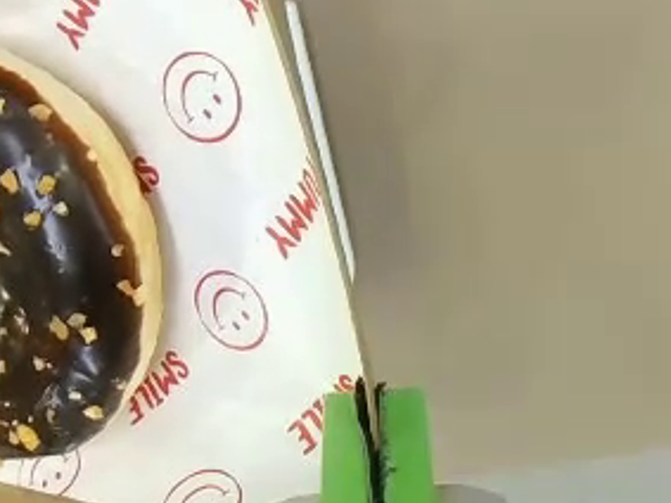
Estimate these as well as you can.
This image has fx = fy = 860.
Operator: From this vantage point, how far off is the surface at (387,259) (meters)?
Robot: approx. 0.477 meters
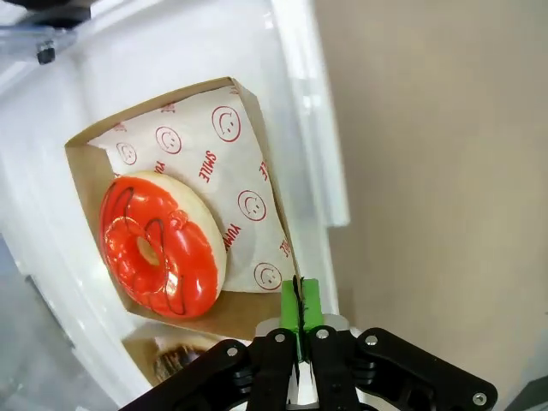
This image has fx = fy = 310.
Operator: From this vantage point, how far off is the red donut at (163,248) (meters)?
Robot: approx. 0.151 meters
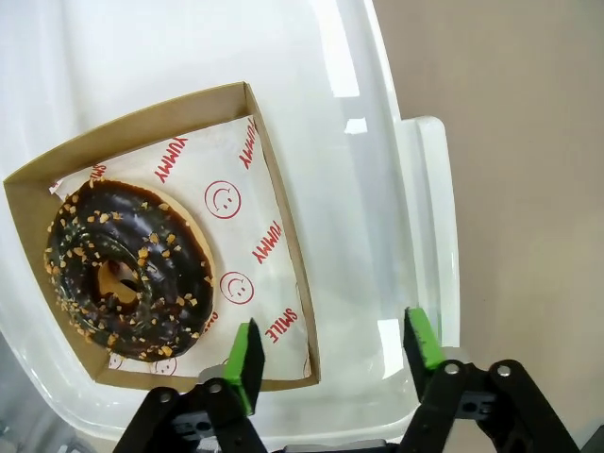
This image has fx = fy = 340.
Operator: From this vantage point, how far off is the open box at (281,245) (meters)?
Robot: approx. 0.156 meters
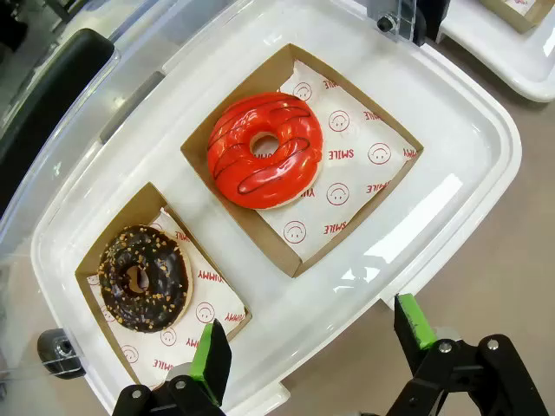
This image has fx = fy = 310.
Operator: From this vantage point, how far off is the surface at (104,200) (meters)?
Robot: approx. 0.294 meters
